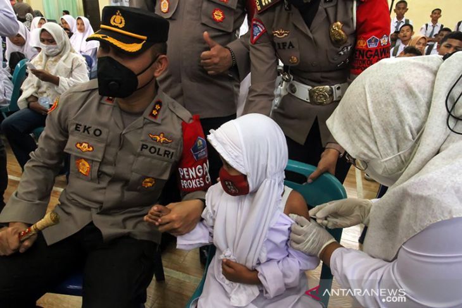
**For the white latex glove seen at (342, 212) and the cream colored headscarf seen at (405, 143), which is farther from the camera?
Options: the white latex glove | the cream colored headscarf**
the white latex glove

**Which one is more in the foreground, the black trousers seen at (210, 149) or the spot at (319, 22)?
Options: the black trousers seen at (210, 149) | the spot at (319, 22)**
the spot at (319, 22)

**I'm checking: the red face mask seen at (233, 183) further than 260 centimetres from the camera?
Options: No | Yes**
No

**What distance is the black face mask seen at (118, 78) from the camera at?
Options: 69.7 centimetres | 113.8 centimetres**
113.8 centimetres

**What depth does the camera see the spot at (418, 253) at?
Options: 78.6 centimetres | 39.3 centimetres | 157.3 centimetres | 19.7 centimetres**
78.6 centimetres

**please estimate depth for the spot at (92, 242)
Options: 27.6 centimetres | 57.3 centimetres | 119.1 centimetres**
119.1 centimetres

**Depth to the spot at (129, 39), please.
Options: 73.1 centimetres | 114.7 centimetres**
114.7 centimetres

